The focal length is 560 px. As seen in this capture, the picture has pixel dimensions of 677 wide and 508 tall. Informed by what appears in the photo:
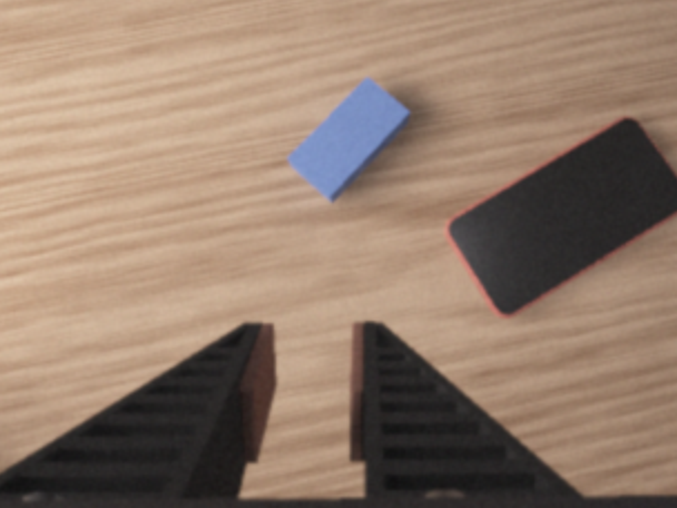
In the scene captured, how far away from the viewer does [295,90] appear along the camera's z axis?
0.39 meters

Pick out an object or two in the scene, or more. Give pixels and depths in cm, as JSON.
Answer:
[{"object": "phone", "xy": [566, 217], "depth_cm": 35.9}, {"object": "block", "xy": [348, 139], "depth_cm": 36.1}]

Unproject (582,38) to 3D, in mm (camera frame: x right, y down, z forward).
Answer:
(177, -156, 382)

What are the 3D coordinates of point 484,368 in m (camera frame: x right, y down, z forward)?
(0.094, 0.072, 0.360)

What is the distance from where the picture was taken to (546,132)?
375 millimetres

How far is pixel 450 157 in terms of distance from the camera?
37.8 centimetres

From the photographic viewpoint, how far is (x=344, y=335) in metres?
0.37

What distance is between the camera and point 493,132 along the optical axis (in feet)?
1.24

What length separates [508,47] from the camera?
0.38 metres

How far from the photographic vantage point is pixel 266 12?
15.74 inches

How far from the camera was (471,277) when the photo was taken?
36.4 centimetres
